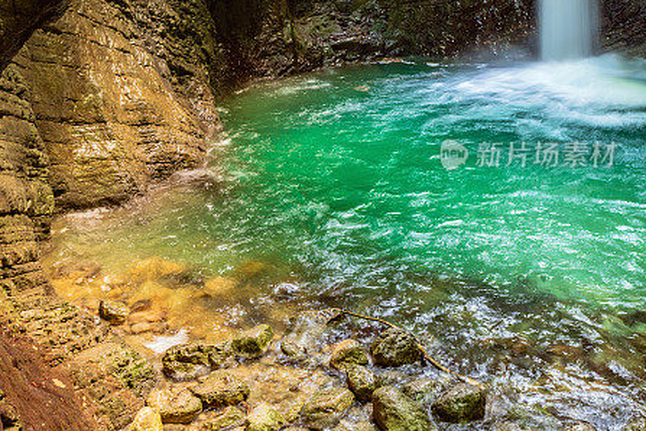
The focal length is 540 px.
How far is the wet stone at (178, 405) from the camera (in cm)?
334.8
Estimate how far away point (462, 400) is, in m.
3.283
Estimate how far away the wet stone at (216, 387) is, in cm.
346.7
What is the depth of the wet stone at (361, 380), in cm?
356.8
